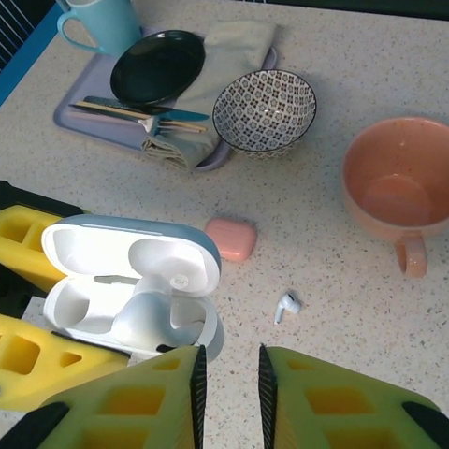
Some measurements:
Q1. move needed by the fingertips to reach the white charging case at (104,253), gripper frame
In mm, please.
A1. Left by 41 millimeters / up by 13 millimeters / forward by 34 millimeters

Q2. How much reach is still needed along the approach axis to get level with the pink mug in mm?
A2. 308 millimeters

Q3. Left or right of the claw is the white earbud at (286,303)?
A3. Right

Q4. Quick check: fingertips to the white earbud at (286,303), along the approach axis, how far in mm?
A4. 229 millimeters

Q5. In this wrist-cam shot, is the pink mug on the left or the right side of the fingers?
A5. Right

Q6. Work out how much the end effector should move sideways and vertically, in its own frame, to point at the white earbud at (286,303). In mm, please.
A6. Right by 58 millimeters / down by 158 millimeters

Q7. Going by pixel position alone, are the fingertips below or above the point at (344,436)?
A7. Above

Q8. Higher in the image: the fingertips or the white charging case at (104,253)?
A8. The white charging case at (104,253)

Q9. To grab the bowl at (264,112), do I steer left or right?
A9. Right

